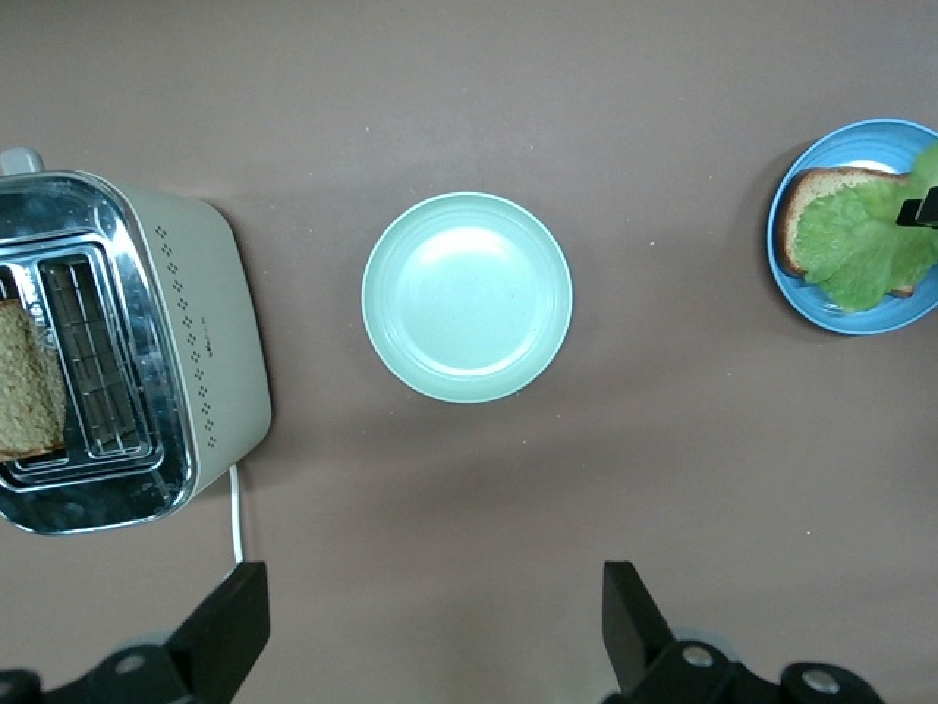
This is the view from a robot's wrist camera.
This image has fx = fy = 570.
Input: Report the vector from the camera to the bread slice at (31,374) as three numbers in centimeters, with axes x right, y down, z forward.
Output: (-30.4, 1.1, 38.7)
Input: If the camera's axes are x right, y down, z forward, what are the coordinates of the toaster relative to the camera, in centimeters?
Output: (-23.1, -5.3, 37.7)
